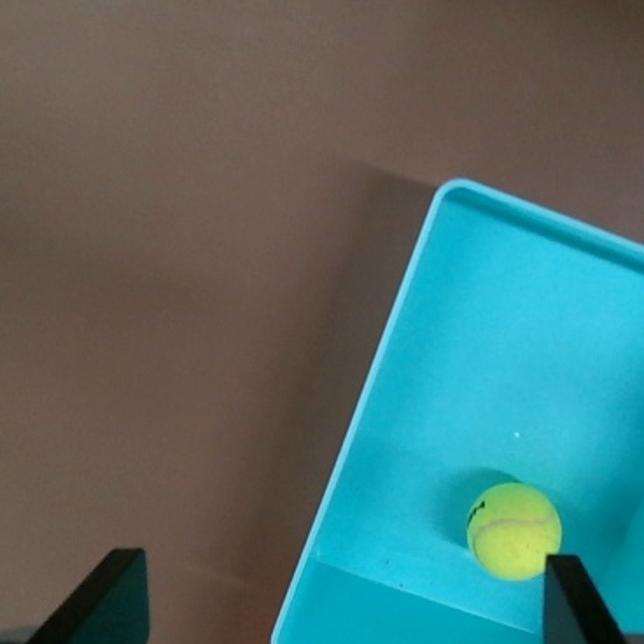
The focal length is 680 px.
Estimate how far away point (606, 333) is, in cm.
48.1
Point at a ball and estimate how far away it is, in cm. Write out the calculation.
Position in the image: (511, 531)
Edge pixels: (480, 564), (547, 497)
Apparent size = √((547 - 480)² + (564 - 497)²) = 95 px
Physical size ≈ 6.5 cm
Depth = focal length × physical size / apparent size = 680 × 6.5 / 95 = 46.5 cm
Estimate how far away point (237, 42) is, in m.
0.441
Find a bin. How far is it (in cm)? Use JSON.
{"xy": [567, 356], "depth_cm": 48.5}
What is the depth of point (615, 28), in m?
0.435
